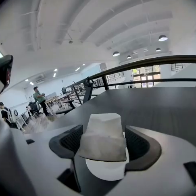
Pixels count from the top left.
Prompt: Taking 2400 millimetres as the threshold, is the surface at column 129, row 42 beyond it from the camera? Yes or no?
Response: yes

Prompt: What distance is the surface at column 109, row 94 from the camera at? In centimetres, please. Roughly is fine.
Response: approx. 68 centimetres

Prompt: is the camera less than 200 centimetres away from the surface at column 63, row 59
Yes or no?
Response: no

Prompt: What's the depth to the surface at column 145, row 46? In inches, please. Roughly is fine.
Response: approx. 155 inches

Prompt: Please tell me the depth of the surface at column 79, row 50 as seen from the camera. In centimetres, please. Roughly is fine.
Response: approx. 378 centimetres

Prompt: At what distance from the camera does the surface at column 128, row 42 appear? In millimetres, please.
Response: approx. 4003 millimetres

